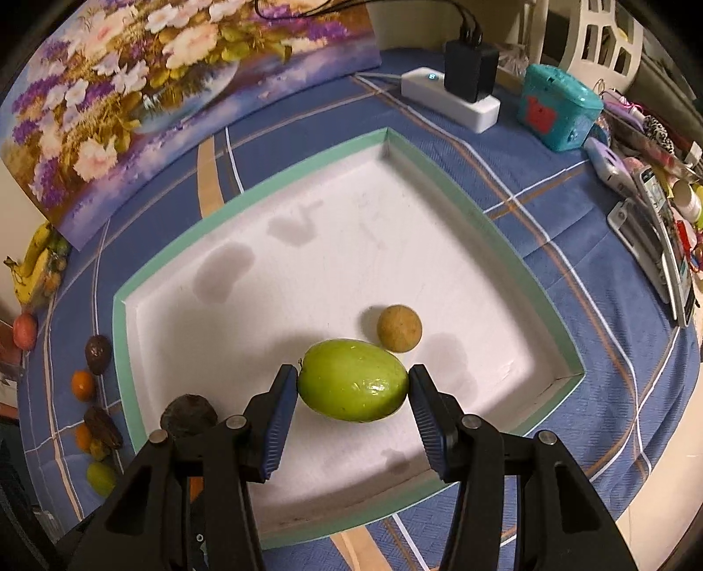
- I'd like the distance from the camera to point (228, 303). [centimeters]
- Looks like 18.5cm.
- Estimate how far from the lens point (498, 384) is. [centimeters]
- Close to 14.0cm.
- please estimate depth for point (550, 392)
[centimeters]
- I'd estimate 12.3cm.
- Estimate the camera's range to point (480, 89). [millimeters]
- Depth: 178mm.
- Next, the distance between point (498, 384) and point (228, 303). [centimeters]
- Best guess: 19.1cm.
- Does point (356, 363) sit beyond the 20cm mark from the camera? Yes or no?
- No.
